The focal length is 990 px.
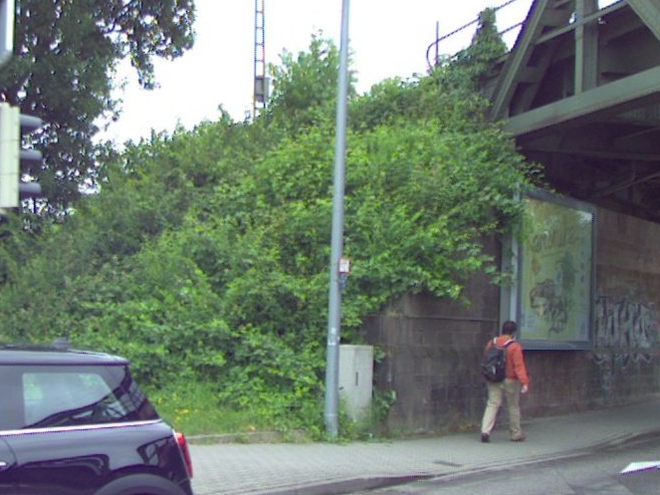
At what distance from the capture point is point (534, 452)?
14253 mm

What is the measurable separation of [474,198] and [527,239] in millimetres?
1666

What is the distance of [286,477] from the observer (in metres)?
9.73

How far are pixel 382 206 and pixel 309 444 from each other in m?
5.68

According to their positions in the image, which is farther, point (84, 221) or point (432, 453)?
point (84, 221)

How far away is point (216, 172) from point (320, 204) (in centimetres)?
404

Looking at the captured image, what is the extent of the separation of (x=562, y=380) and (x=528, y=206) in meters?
4.27

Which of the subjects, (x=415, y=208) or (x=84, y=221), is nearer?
(x=415, y=208)

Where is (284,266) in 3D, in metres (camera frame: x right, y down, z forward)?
(-0.79, 0.29, 16.82)

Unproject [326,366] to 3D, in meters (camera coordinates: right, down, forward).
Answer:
(-0.07, 1.64, 14.67)

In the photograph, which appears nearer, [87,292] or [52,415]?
[52,415]

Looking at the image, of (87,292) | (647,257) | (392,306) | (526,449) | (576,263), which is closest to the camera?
(526,449)

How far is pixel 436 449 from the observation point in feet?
44.4

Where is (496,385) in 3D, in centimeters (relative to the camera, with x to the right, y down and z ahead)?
(238, 201, 1583)

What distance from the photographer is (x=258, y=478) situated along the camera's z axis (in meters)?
9.50

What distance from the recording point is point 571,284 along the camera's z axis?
67.4 ft

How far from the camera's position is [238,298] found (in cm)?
1579

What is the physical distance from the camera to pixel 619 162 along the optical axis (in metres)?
26.2

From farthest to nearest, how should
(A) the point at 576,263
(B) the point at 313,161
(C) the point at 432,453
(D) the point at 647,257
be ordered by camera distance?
(D) the point at 647,257 → (A) the point at 576,263 → (B) the point at 313,161 → (C) the point at 432,453

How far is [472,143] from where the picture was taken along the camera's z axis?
18503mm

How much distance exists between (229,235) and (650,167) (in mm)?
12344

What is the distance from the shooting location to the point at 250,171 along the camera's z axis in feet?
61.6

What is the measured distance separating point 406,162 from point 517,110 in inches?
149
